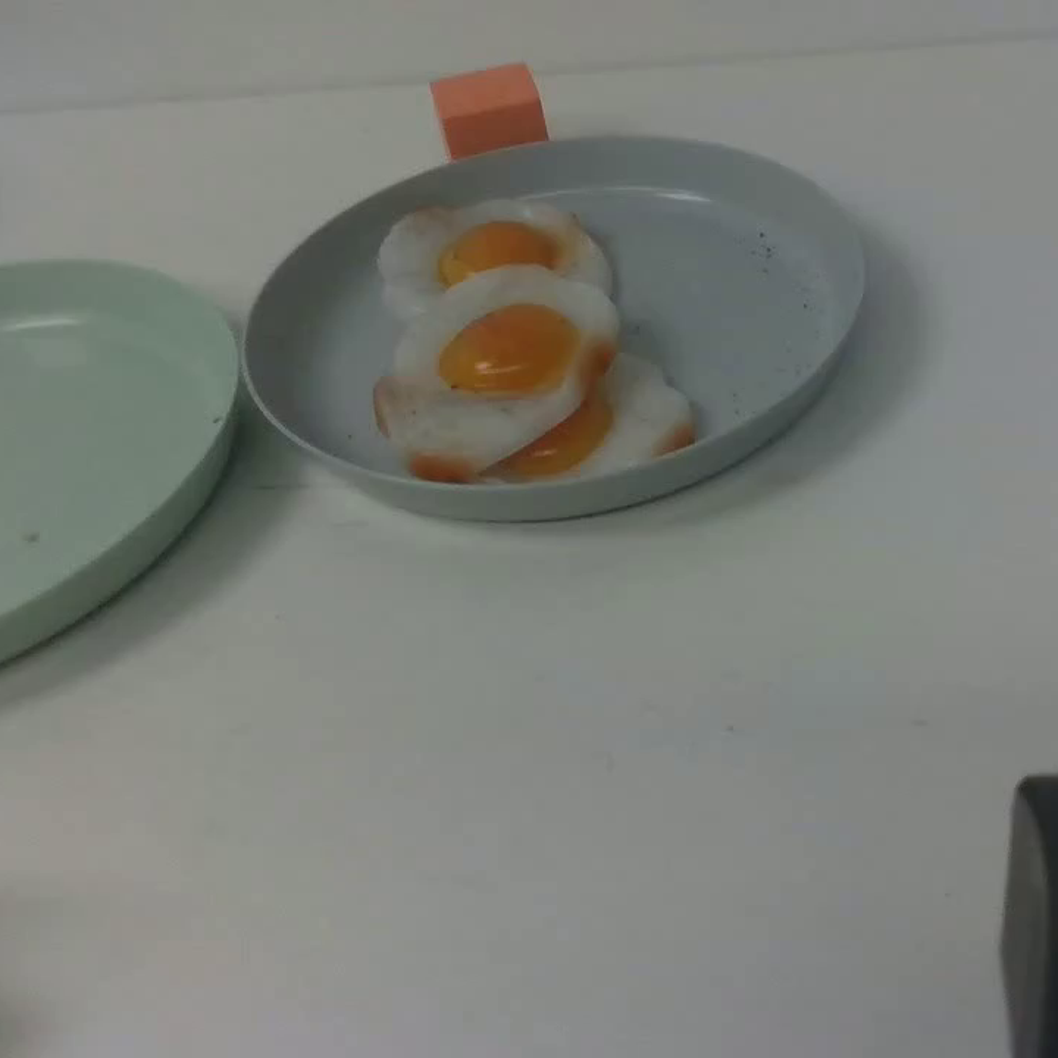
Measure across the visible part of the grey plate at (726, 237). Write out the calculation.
Actual span: about 18.2 cm
Edge pixels: (248, 386), (862, 274)
Span in the image = sqrt((862 - 248)^2 + (386 - 274)^2) = 624 px
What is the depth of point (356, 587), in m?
0.34
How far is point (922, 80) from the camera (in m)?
0.51
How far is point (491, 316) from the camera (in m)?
0.39
